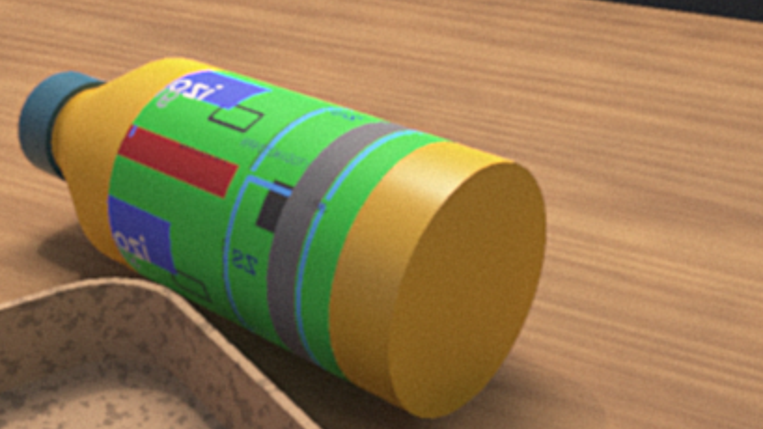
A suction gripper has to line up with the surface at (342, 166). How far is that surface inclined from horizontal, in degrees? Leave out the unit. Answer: 27
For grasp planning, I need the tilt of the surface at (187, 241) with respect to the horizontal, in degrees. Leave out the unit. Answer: 84
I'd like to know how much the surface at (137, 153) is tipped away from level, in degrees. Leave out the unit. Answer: 56
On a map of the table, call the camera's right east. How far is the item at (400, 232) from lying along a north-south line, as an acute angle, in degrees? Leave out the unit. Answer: 50
